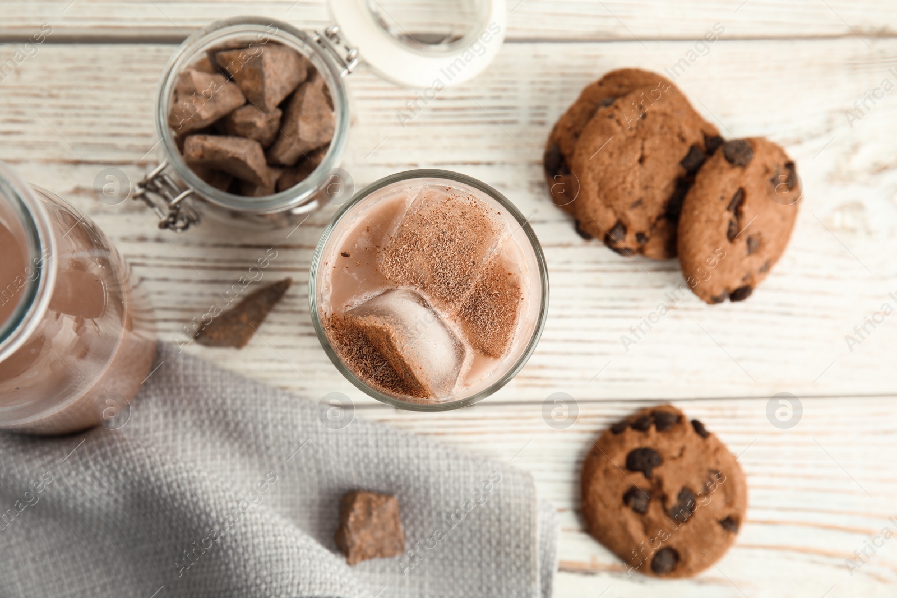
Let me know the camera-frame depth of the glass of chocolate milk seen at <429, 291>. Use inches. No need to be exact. 12 in.
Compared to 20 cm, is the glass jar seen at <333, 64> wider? No.
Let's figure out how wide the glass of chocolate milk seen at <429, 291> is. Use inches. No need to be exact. 3 in.
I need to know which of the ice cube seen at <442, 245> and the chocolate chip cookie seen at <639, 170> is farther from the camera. The chocolate chip cookie.
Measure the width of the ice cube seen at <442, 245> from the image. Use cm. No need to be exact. 4 cm.
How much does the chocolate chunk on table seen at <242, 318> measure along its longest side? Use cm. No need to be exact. 4 cm.
